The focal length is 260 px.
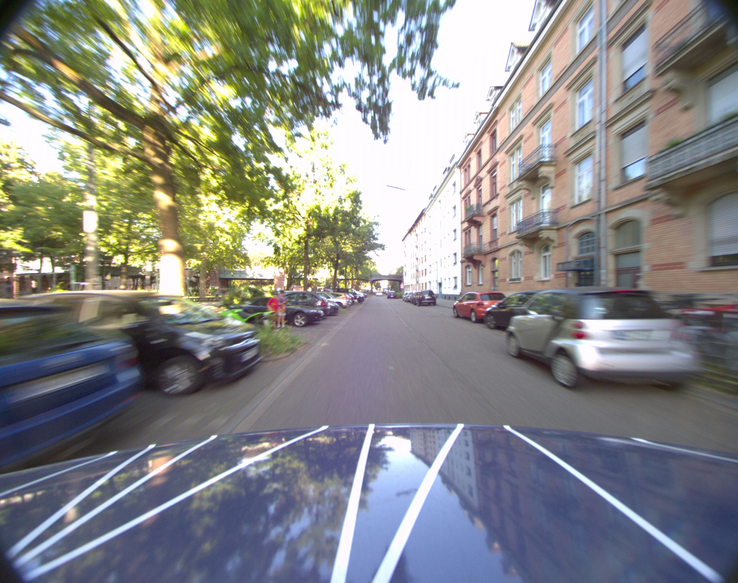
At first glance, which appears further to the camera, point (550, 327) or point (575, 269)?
point (575, 269)

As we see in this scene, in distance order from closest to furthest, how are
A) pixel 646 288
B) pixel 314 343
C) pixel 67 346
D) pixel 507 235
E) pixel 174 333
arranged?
pixel 67 346
pixel 174 333
pixel 314 343
pixel 646 288
pixel 507 235

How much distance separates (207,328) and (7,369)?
2.78 m

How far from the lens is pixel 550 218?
15013 mm

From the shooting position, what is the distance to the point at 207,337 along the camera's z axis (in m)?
4.15

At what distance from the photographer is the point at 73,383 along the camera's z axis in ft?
7.01

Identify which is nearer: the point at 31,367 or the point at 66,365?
the point at 31,367

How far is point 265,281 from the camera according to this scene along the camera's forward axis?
7933cm

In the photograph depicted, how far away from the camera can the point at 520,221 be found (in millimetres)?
16422

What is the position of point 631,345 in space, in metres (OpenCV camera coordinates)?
(3.55, 0.73, 3.51)

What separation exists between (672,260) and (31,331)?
1462 cm

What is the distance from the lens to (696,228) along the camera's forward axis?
26.4 feet

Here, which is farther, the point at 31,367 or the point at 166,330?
the point at 166,330

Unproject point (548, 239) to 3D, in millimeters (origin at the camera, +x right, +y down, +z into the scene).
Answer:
(9894, -2840, 14354)

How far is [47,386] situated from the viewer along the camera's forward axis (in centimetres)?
195

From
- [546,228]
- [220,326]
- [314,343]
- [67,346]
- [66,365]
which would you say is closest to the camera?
[66,365]

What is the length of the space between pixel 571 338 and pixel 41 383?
5767 mm

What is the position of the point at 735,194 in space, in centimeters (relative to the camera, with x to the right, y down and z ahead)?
(1022, -270, 720)

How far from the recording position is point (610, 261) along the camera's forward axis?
11074 mm

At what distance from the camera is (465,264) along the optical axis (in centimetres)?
2918

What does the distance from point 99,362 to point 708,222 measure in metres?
14.2

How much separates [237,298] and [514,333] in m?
22.0

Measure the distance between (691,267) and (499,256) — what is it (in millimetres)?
13182
